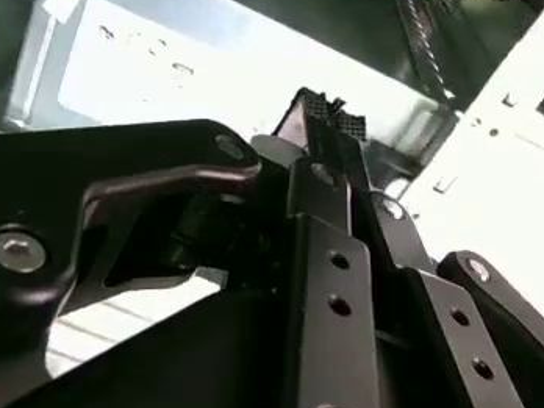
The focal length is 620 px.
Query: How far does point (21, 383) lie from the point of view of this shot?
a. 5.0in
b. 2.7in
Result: b
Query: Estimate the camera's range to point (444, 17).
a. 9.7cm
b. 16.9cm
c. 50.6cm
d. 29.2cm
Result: d
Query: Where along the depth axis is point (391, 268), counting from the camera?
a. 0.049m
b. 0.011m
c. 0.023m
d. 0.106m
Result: d
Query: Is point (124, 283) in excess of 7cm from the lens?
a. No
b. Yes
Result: b
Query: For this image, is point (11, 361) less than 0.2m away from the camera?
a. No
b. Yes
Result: b
